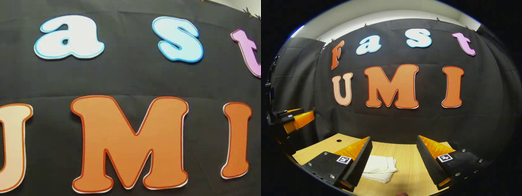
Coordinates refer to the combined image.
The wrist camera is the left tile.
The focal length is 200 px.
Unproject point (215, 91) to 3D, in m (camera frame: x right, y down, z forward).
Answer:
(0.306, -0.043, 0.669)

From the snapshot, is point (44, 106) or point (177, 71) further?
point (177, 71)

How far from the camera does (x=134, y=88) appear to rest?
0.60 metres

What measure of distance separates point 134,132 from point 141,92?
138 millimetres

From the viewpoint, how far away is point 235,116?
0.66 m

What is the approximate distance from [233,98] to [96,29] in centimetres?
55.1

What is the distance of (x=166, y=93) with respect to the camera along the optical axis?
612 mm

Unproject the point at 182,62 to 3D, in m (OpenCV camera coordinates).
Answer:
(0.184, -0.146, 0.671)

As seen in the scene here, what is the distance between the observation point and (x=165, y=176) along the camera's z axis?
1.750 ft

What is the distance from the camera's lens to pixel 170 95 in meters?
0.61

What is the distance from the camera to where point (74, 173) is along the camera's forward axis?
0.50m

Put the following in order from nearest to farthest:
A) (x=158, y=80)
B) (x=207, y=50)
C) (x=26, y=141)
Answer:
(x=26, y=141)
(x=158, y=80)
(x=207, y=50)

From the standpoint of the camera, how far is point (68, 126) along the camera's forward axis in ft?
1.76

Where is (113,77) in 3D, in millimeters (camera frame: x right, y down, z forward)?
(-49, -70, 601)

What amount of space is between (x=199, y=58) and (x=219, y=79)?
108 mm

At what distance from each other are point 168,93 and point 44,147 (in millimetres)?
419

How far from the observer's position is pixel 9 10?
65.5 cm

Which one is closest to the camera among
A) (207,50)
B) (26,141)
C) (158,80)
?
(26,141)

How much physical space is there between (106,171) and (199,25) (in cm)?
74.3

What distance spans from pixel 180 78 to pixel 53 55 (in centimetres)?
41.5

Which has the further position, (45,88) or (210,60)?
(210,60)

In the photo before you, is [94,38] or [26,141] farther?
[94,38]

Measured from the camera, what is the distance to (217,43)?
0.75 meters
